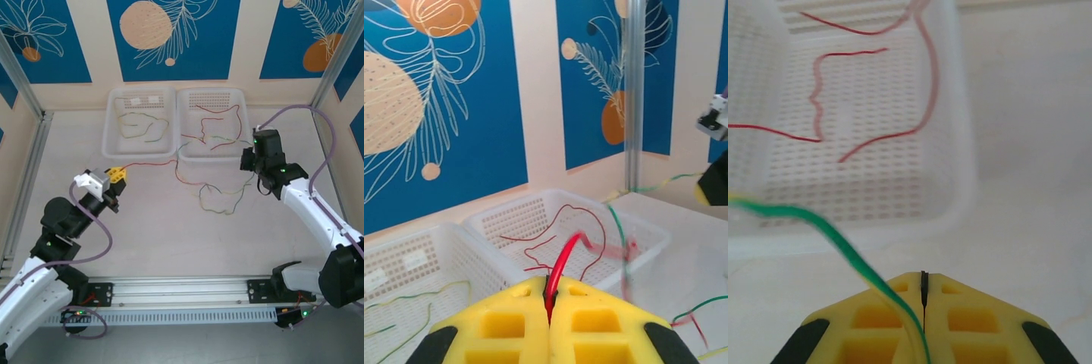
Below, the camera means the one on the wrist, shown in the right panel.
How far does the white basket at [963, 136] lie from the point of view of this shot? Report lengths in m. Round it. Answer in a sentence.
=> I'd say 0.21 m.
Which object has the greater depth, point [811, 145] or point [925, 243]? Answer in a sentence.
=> Point [811, 145] is deeper.
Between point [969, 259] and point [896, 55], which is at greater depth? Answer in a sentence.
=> That would be point [896, 55].
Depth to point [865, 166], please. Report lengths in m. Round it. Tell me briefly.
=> 0.33 m.
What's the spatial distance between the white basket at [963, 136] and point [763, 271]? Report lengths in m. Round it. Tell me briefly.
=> Approximately 0.24 m.
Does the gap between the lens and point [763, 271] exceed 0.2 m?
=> yes
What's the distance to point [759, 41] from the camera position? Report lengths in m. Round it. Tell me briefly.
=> Maybe 0.38 m.
